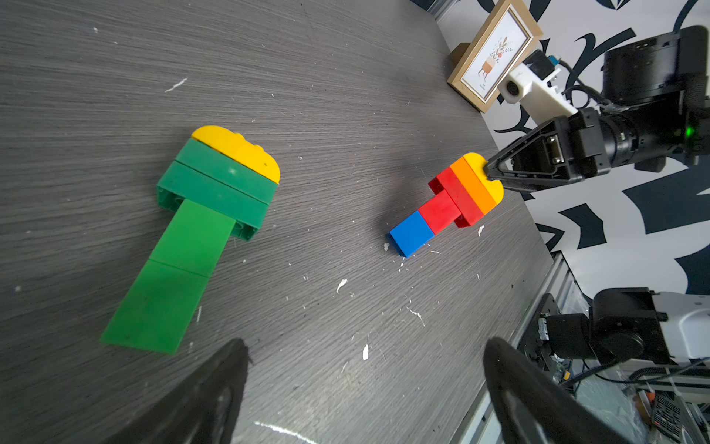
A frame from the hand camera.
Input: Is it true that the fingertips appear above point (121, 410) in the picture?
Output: yes
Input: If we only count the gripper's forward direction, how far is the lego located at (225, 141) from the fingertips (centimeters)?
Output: ~12.0 cm
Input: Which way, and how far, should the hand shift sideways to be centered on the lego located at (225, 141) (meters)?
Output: left 0.098 m
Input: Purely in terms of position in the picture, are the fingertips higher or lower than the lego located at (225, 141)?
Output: lower
